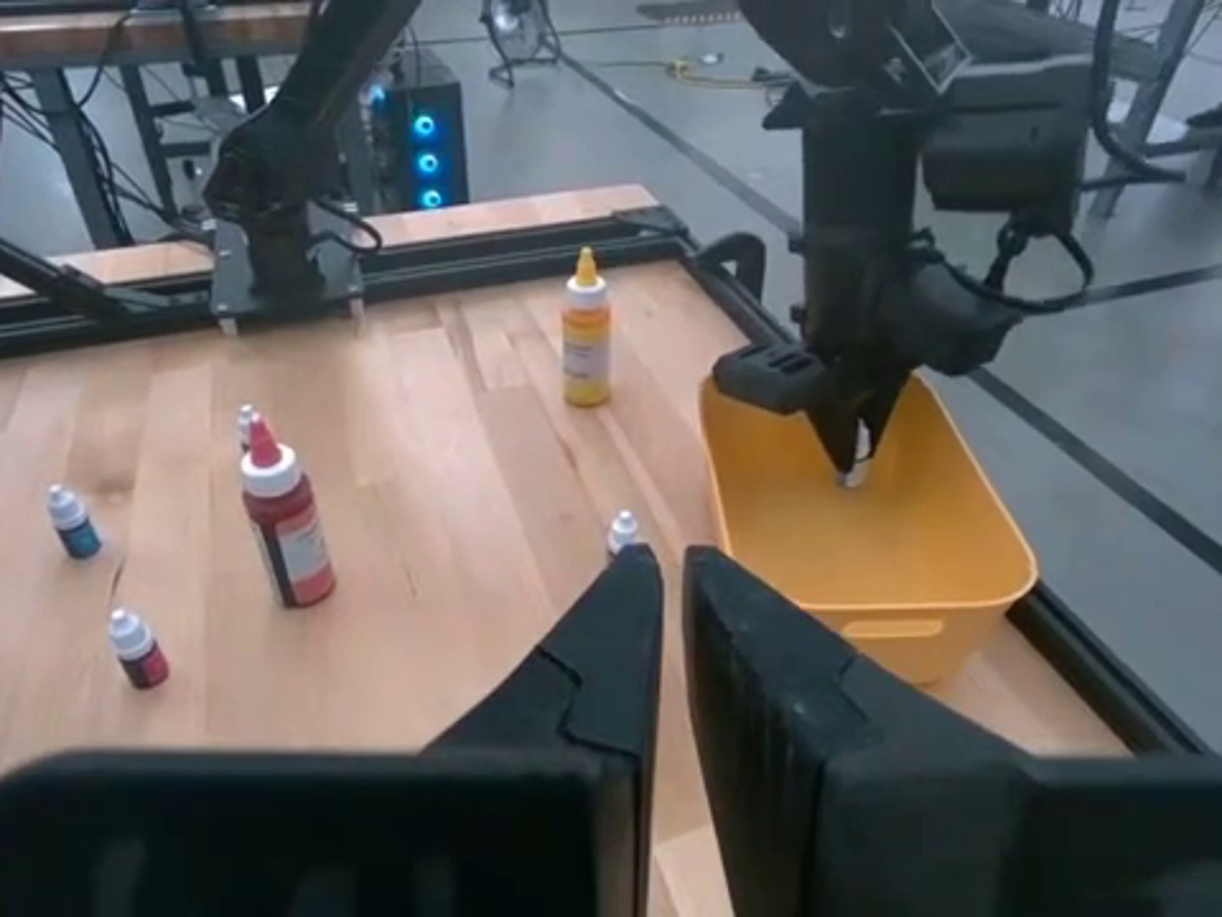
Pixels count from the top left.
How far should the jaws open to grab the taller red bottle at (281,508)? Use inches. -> ~1.3 inches
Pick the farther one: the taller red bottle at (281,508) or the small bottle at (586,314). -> the small bottle
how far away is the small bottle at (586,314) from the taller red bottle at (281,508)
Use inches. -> ~10.1 inches
